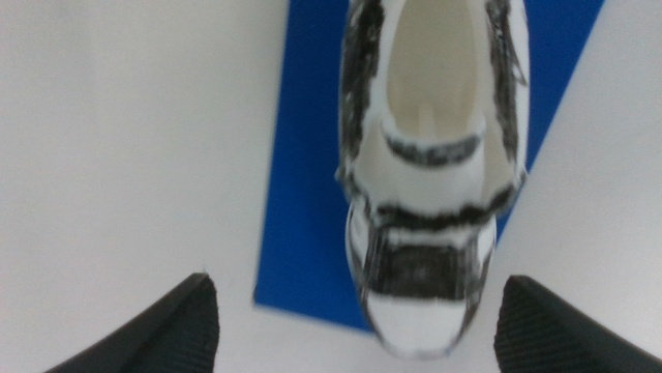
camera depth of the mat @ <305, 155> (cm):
20.9
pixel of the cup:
no cup visible
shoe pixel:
<429, 176>
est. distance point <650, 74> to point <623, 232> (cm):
7.0
